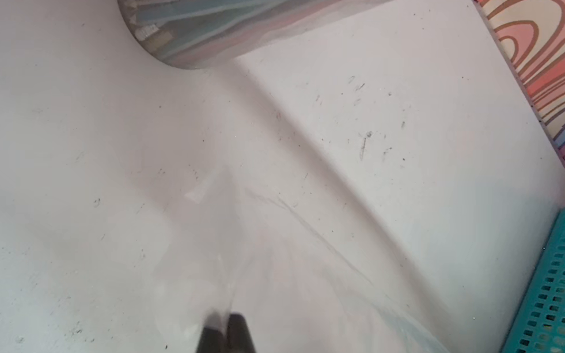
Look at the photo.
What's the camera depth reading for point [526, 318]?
It's roughly 47cm from the lens.
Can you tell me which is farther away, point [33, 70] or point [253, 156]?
I think point [253, 156].
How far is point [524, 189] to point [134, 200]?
Straight line: 44cm.
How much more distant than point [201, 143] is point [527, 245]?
Roughly 26cm.
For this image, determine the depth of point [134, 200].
I'd say 21cm.
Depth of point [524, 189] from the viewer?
Point [524, 189] sits about 48cm away.
